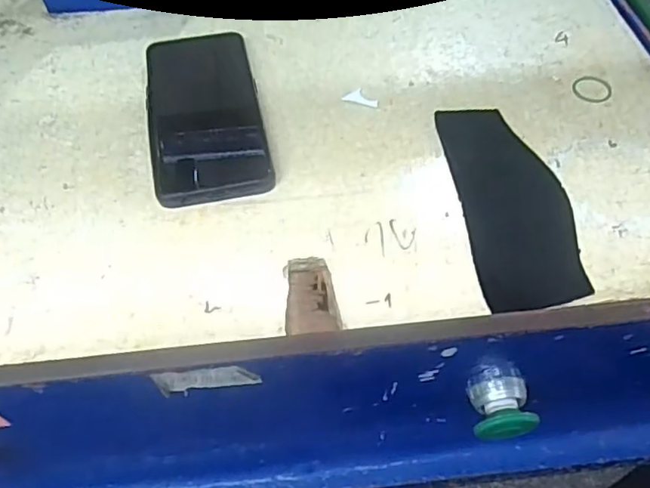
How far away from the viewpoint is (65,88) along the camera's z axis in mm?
443

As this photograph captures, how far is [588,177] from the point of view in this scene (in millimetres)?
381

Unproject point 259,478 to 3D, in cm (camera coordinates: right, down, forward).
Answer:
(-5.1, 18.1, 45.3)

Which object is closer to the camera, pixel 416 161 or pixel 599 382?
pixel 416 161

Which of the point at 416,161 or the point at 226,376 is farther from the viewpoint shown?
the point at 416,161

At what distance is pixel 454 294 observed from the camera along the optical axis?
0.33m

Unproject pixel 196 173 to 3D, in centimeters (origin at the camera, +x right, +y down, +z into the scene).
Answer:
(-8.2, -4.5, 37.7)

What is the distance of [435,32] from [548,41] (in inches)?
3.50

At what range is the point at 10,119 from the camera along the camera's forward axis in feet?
1.39

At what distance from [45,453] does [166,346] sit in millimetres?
165

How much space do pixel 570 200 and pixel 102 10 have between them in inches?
16.03

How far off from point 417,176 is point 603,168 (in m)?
0.12

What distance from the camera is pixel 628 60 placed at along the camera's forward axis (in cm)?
45.2

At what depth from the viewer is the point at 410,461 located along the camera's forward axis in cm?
45.6

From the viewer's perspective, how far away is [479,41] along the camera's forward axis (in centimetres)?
47.0

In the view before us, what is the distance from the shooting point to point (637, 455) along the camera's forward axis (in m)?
0.47

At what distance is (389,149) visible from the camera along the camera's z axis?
40.1cm

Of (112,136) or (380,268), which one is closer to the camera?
(380,268)

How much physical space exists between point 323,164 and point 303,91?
0.251 ft

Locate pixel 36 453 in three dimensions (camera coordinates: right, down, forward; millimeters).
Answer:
(-195, 142, 397)

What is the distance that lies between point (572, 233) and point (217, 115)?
24.2 centimetres

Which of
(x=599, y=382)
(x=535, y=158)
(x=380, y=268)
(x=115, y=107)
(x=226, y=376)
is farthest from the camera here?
(x=599, y=382)

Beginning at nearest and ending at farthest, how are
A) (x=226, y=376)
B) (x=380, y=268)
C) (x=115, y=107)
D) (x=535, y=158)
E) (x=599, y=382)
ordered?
(x=226, y=376) < (x=380, y=268) < (x=535, y=158) < (x=115, y=107) < (x=599, y=382)
